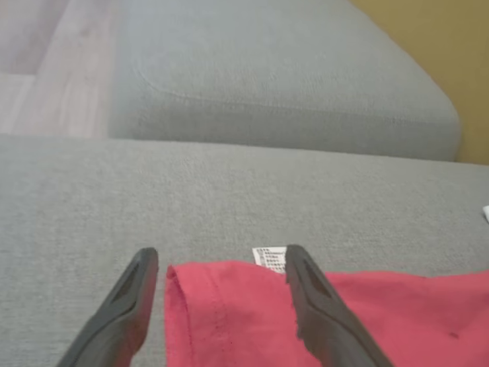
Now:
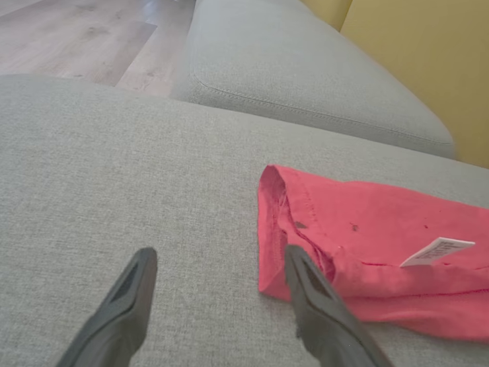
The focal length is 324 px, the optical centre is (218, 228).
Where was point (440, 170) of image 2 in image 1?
[483, 219]
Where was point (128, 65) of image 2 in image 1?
[57, 25]
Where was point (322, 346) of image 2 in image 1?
on the gripper
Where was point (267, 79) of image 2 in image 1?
[237, 69]
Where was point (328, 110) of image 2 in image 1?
[318, 104]
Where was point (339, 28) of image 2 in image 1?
out of view
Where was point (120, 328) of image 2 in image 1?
on the gripper
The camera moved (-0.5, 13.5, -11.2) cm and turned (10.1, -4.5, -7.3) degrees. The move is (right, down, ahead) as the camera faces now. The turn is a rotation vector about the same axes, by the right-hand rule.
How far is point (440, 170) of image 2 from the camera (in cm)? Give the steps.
In image 1: (483, 219)
Lens distortion: too large to triangulate
Estimated depth ≈ 36.2 cm
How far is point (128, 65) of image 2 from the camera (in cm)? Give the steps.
In image 1: (57, 25)
Lens distortion: too large to triangulate
Estimated depth ≈ 144.6 cm
